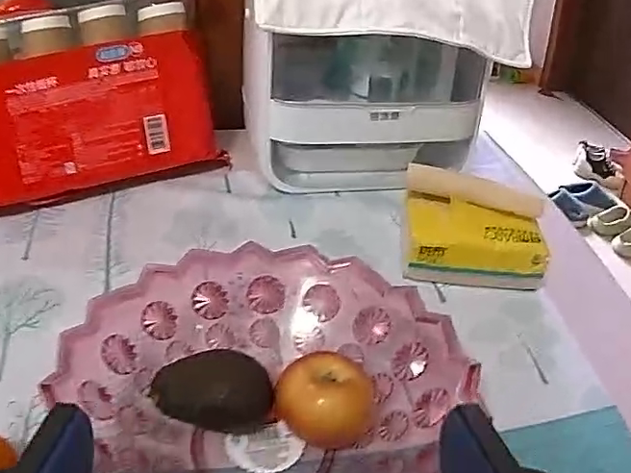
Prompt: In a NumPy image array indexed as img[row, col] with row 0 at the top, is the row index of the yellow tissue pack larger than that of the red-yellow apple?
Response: No.

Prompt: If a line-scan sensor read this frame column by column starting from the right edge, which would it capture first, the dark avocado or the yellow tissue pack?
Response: The yellow tissue pack.

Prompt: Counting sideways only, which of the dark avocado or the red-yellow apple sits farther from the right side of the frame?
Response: The dark avocado.

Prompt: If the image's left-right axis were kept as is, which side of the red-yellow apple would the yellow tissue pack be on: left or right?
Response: Right.

